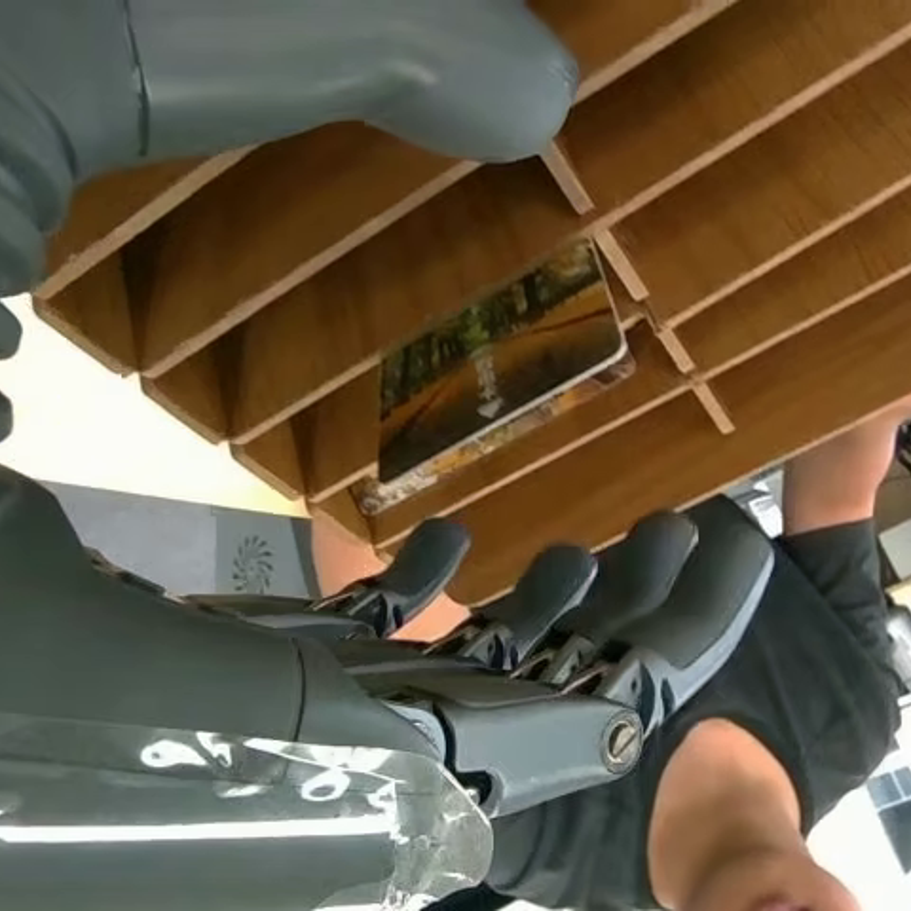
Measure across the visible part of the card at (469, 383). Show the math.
Actual span ≈ 5.2 cm
Endpoints: (380, 435), (611, 302)
Span in pixels = √((611 - 380)² + (435 - 302)²) = 267 px
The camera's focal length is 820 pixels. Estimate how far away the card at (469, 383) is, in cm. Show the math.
Distance from the camera = focal length × actual span / span in pixels = 820 × 5.2 / 267 = 16.0 cm
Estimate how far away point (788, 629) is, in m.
0.789
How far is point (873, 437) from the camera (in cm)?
76.5
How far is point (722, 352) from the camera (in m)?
0.194
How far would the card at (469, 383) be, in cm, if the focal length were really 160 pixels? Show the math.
Distance from the camera = focal length × actual span / span in pixels = 160 × 5.2 / 267 = 3.1 cm
